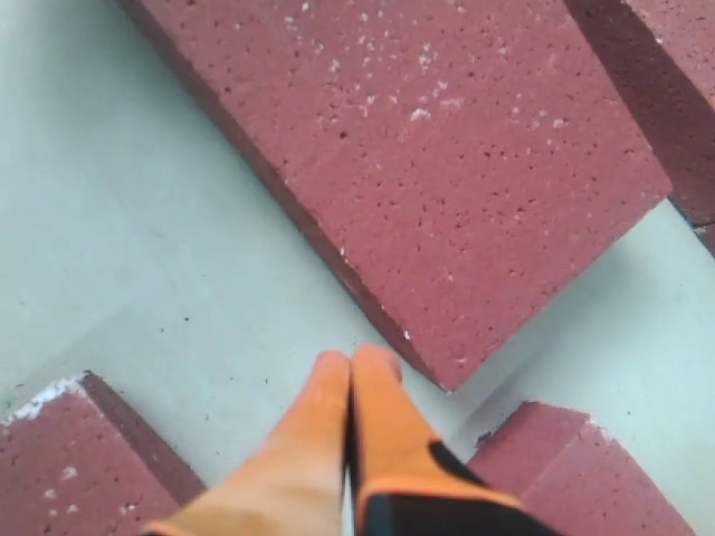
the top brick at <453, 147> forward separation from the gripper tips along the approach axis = 9 cm
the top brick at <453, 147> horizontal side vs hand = Right
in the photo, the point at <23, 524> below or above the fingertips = Below
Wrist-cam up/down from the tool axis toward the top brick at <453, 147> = Up
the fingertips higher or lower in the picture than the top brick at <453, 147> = Lower
